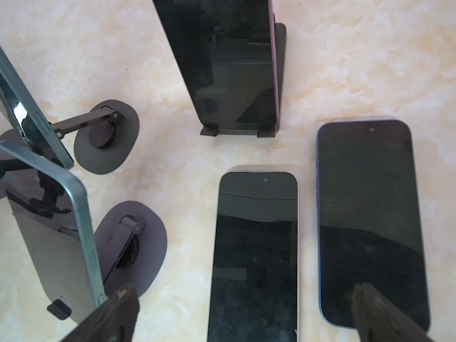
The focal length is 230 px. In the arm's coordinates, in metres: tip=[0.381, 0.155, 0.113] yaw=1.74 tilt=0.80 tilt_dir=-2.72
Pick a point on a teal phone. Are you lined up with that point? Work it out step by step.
Teal phone: pixel (46, 193)
Spot straight below the gripper: (271, 271)
Gap right in the picture ≈ -0.108 m
Gap up in the picture ≈ 0.044 m
Picture right, in the arm's axes = (cos(yaw), sin(yaw)) = (cos(1.74), sin(1.74)) = (-0.168, 0.986)
Picture up, in the arm's axes = (-sin(yaw), cos(yaw)) = (-0.986, -0.168)
Move = gap right × picture right + gap up × picture up = -0.108 × (-0.168, 0.986) + 0.044 × (-0.986, -0.168) = (-0.025, -0.114) m
New position = tip + move = (0.381, 0.155) + (-0.025, -0.114) = (0.356, 0.041) m
Distance to move = √((-0.025)² + (-0.114)²) = 0.117 m
Lined up (within 0.02 m)? 0.117 ≥ 0.02, so no
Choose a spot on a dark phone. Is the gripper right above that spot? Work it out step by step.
Dark phone: pixel (370, 233)
Spot straight below the gripper: (271, 271)
Gap right in the picture ≈ 0.075 m
Gap up in the picture ≈ 0.026 m
Picture right, in the arm's axes = (cos(yaw), sin(yaw)) = (cos(1.74), sin(1.74)) = (-0.168, 0.986)
Picture up, in the arm's axes = (-sin(yaw), cos(yaw)) = (-0.986, -0.168)
Move = gap right × picture right + gap up × picture up = 0.075 × (-0.168, 0.986) + 0.026 × (-0.986, -0.168) = (-0.038, 0.070) m
New position = tip + move = (0.381, 0.155) + (-0.038, 0.070) = (0.343, 0.225) m
Distance to move = √((-0.038)² + 0.070²) = 0.080 m
Lined up (within 0.02 m)? 0.080 ≥ 0.02, so no
